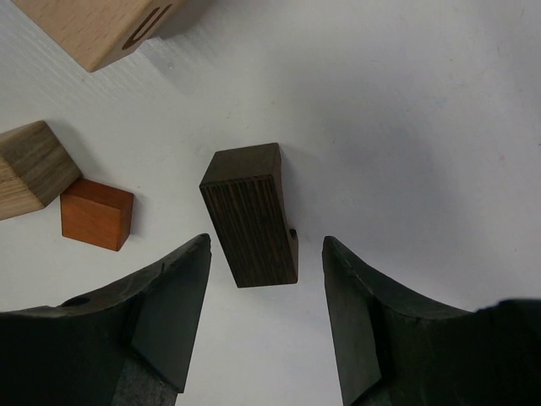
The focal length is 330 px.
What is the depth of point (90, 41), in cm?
8.5
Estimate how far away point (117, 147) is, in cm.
15.3
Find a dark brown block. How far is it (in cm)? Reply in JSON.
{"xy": [241, 183], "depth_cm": 12.6}
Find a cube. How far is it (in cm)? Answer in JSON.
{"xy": [38, 169], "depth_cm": 14.0}
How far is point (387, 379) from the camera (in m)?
0.064
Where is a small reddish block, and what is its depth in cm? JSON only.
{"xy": [95, 209], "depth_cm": 15.7}
